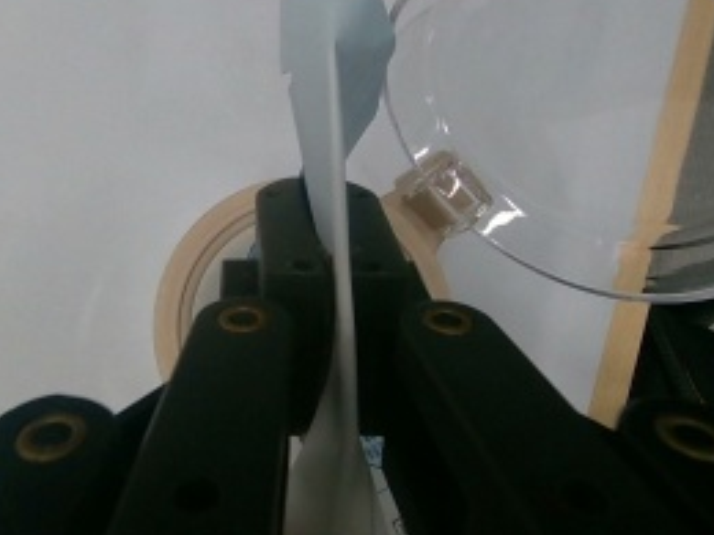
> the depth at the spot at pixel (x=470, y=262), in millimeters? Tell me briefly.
The spot at pixel (x=470, y=262) appears at a camera distance of 269 mm.
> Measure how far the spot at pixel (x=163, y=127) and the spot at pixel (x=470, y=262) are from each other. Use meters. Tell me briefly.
The spot at pixel (x=163, y=127) and the spot at pixel (x=470, y=262) are 0.145 m apart.
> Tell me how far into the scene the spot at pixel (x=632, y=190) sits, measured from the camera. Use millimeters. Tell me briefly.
From the viewpoint of this photo, the spot at pixel (x=632, y=190) is 288 mm away.
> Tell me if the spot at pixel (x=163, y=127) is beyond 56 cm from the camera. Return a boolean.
false
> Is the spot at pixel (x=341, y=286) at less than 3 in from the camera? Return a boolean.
false
